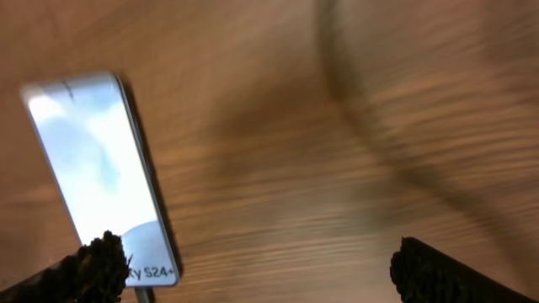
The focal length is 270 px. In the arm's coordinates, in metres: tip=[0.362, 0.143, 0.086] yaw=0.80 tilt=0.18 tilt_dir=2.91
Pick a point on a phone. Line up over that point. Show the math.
Phone: pixel (81, 114)
Going straight down, the gripper lands at: (281, 164)
Offset right in the picture: about -0.136 m
Offset up in the picture: about 0.032 m
Picture right, in the arm's axes = (cos(yaw), sin(yaw)) = (cos(0.80), sin(0.80)) = (0.697, 0.717)
Picture up, in the arm's axes = (-sin(yaw), cos(yaw)) = (-0.717, 0.697)
Move = offset right * picture right + offset up * picture up = -0.136 * (0.697, 0.717) + 0.032 * (-0.717, 0.697) = (-0.118, -0.075) m
Target = tip + move = (0.362, 0.143) + (-0.118, -0.075) = (0.244, 0.068) m
Distance to move = sqrt((-0.118)^2 + (-0.075)^2) = 0.140 m
Lined up before the move (within 0.02 m)? 0.140 >= 0.02, so no
